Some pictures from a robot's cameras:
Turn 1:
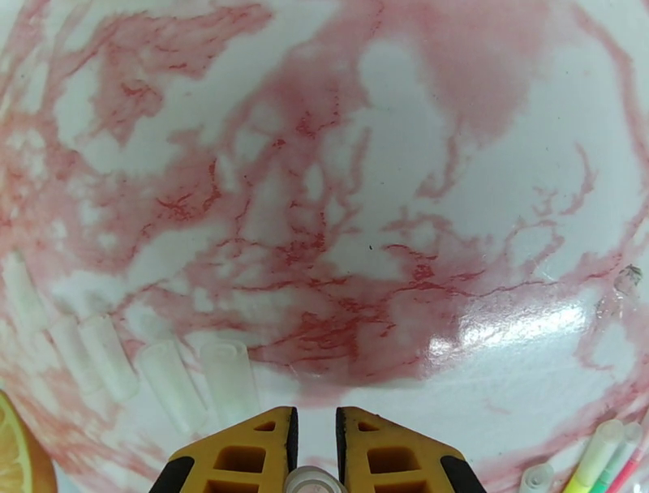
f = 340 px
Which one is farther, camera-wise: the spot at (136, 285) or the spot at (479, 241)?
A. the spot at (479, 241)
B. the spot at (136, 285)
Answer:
B
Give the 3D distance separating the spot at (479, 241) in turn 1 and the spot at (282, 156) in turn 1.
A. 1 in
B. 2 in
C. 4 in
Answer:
B
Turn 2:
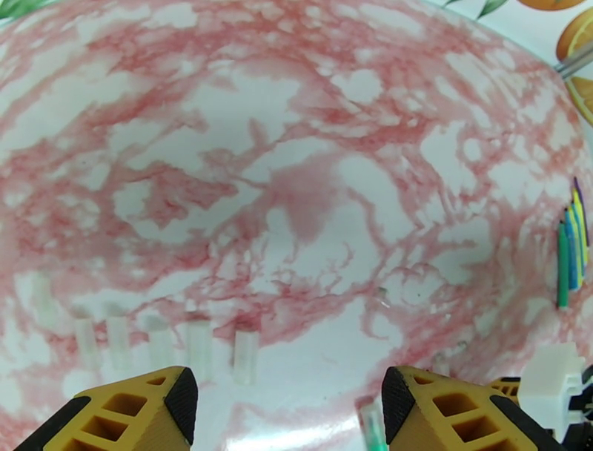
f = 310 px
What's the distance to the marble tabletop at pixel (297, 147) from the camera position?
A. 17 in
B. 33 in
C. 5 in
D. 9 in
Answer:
D
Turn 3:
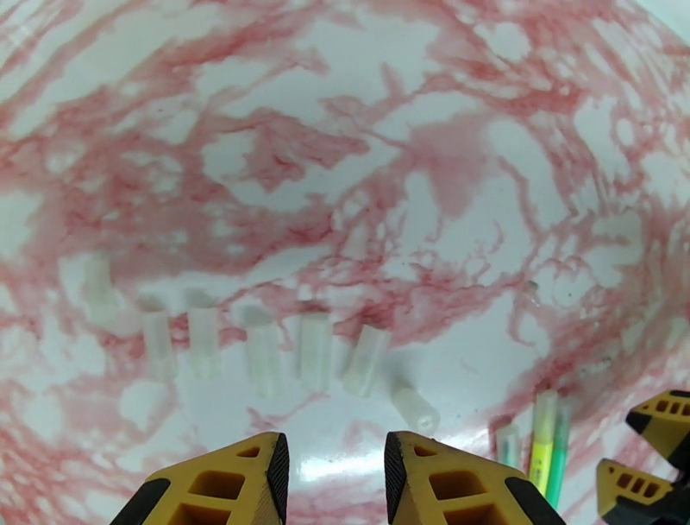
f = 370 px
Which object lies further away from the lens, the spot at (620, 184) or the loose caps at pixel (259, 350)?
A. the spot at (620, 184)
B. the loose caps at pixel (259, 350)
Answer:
A
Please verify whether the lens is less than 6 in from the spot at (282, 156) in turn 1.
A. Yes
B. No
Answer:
A
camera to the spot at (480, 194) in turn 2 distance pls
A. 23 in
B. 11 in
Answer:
B
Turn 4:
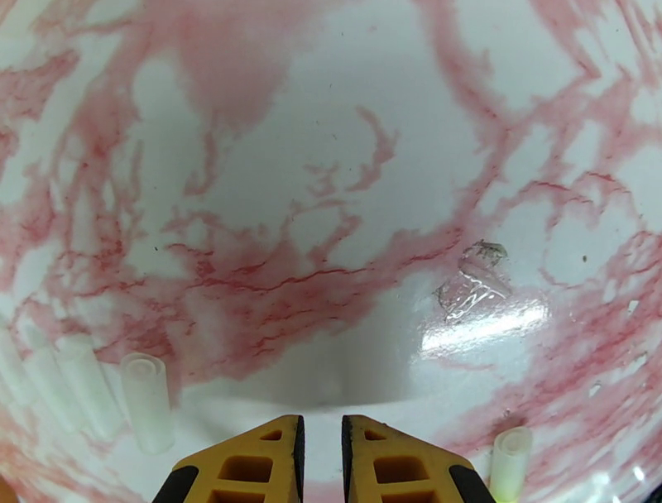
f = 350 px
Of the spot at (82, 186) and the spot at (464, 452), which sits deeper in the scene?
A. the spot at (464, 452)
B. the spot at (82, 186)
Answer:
A
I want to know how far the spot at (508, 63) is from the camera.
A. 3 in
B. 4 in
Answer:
A
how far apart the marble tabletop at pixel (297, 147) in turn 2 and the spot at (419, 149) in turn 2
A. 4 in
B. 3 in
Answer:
A
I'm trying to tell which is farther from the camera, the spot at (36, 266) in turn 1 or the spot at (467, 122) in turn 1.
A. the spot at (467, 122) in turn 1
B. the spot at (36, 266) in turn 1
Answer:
B
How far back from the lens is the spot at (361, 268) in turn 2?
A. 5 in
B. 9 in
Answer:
B
